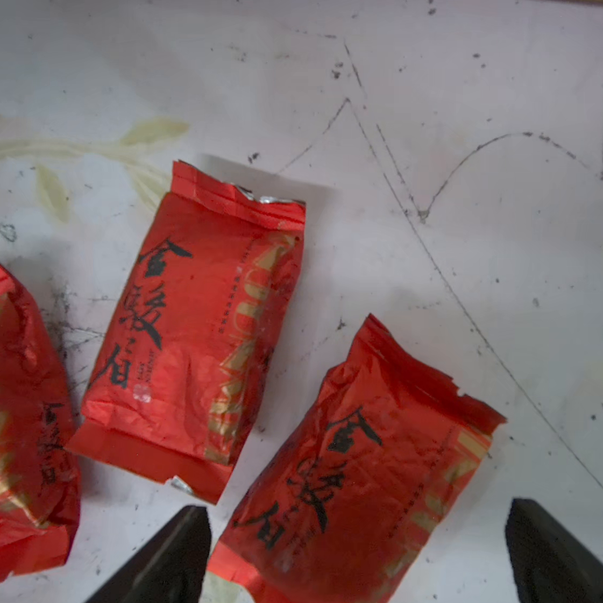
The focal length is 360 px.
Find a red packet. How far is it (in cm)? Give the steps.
Location: (178, 375)
Edge pixels: (118, 302), (270, 357)
Size in pixels = √((270 - 118)² + (357 - 302)²) = 162 px
Real size ≈ 5.1 cm
Distance = focal length × real size / size in pixels = 360 × 5.1 / 162 = 11.3 cm
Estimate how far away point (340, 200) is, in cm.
14.4
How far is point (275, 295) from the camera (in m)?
0.125
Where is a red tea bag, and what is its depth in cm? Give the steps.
Location: (340, 512)
Edge pixels: (283, 445), (426, 541)
Size in pixels = √((426 - 283)² + (541 - 445)²) = 172 px
Real size ≈ 5.2 cm
Distance = focal length × real size / size in pixels = 360 × 5.2 / 172 = 10.9 cm
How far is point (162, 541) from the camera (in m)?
0.078
